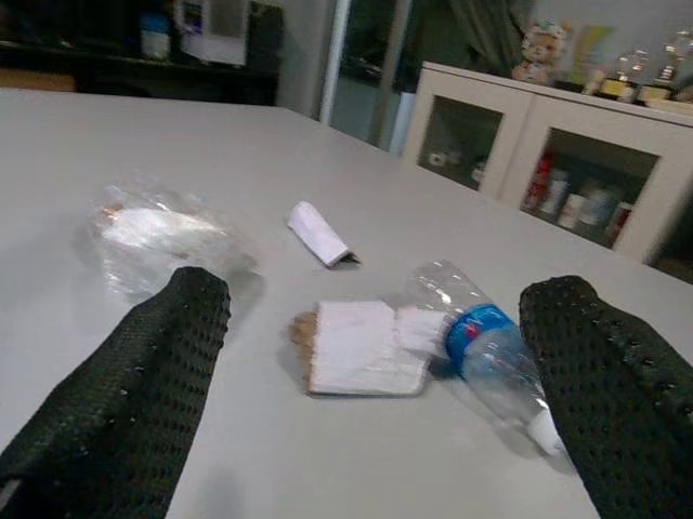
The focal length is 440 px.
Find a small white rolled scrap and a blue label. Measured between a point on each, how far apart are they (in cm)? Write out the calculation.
Small white rolled scrap: pixel (315, 233), depth ~ 42.5 cm
Blue label: pixel (484, 340), depth ~ 26.1 cm
Offset in the image plane ~ 13.3 cm
Depth offset = 42.5 - 26.1 = 16.4 cm
Total distance = sqrt(offset in the image plane**2 + depth offset**2) = sqrt(13.3**2 + 16.4**2) = 21.1 cm
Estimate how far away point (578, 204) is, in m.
1.032
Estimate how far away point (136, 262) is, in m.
0.282
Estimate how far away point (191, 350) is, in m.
0.078
